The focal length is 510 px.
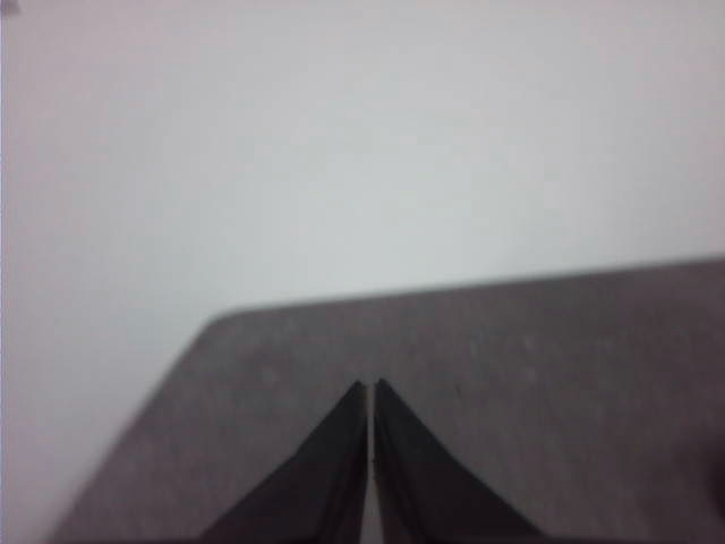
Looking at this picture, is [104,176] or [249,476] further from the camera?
[104,176]

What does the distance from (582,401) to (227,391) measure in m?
0.367

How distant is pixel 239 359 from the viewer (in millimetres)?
638

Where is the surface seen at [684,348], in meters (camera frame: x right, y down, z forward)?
(0.327, 0.079, 0.540)

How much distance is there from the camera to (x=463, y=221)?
726 mm

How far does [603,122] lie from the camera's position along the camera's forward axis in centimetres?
67.8

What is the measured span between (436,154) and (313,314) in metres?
0.282

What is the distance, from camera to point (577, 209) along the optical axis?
721 millimetres

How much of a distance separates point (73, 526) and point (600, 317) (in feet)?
1.886

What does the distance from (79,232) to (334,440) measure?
74.8 centimetres

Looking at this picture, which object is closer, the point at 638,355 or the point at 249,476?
the point at 249,476

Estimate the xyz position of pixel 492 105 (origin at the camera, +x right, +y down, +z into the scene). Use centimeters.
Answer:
(15.7, -21.6, 66.8)

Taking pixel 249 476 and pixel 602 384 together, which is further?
pixel 602 384

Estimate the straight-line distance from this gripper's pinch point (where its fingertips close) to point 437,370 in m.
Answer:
0.450

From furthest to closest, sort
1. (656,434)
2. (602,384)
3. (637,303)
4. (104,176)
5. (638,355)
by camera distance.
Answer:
(104,176) → (637,303) → (638,355) → (602,384) → (656,434)

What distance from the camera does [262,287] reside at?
759 millimetres

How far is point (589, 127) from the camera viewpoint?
2.230 feet

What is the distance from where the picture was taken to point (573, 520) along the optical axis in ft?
1.175

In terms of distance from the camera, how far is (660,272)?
725 mm

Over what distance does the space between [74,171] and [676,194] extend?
82.0cm

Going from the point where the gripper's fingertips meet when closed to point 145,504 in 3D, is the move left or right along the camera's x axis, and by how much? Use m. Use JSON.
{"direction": "left", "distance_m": 0.185}

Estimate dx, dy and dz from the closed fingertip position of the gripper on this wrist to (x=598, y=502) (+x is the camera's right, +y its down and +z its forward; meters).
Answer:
(0.162, 0.135, 0.247)

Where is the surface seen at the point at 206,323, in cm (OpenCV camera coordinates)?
(-24.3, 7.5, 76.2)

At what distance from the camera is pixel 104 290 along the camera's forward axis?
75.1 centimetres

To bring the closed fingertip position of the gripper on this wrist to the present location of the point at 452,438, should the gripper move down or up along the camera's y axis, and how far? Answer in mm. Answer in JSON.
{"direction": "down", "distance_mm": 116}

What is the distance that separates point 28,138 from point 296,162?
346mm

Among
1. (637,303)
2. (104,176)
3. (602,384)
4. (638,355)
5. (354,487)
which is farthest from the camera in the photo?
(104,176)
